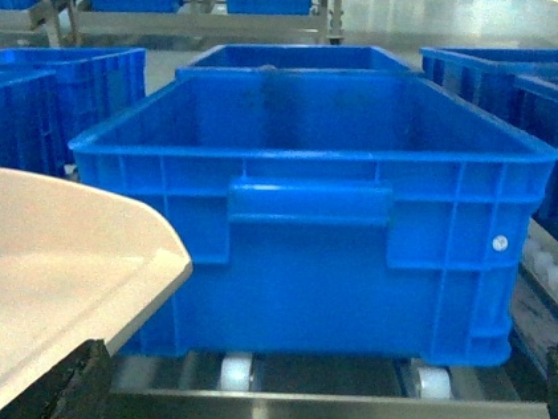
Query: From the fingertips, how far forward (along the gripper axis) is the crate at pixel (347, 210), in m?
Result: It's 0.224 metres.
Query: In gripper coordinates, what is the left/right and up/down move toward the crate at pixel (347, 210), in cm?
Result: Shift 3.4 centimetres right and 8.1 centimetres down.
